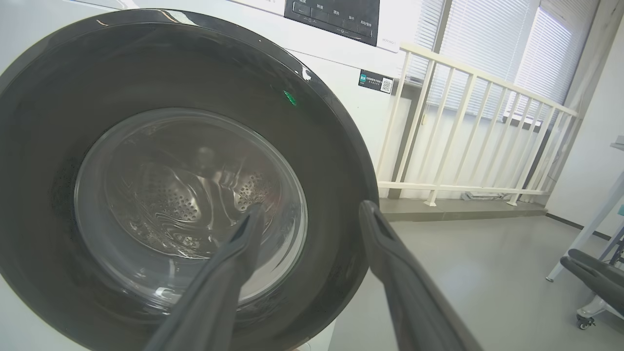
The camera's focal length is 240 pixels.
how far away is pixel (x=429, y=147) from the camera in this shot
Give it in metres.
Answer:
1.608 m
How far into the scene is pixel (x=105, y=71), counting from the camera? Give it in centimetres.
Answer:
22.6 cm
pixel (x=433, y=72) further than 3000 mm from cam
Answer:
nope
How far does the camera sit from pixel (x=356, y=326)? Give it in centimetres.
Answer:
72.9 cm
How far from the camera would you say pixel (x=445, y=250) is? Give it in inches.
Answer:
50.0 in
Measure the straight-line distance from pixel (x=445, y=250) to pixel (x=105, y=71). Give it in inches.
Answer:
58.9 in
